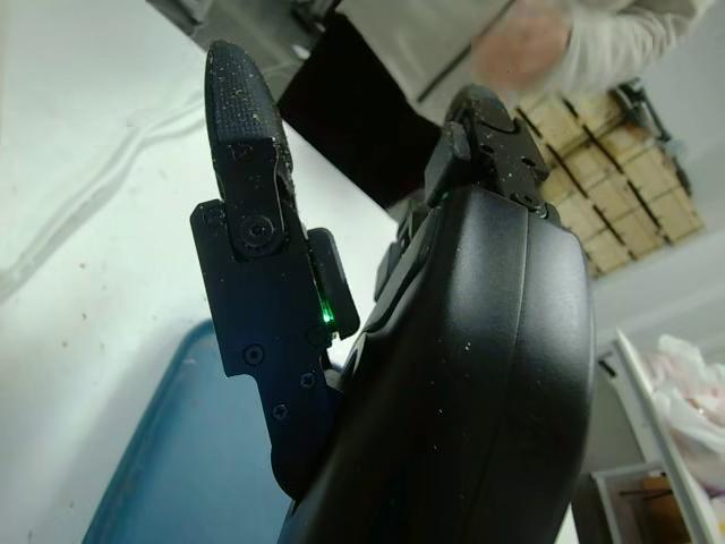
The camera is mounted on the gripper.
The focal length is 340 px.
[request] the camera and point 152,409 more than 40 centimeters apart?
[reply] no
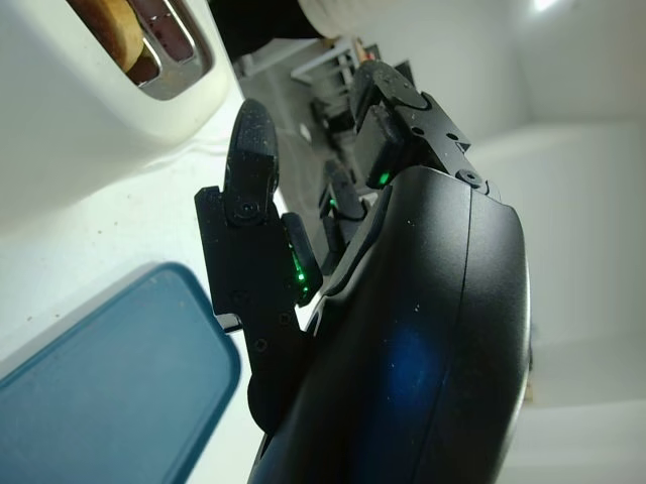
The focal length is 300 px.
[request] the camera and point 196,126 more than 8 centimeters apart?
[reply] yes
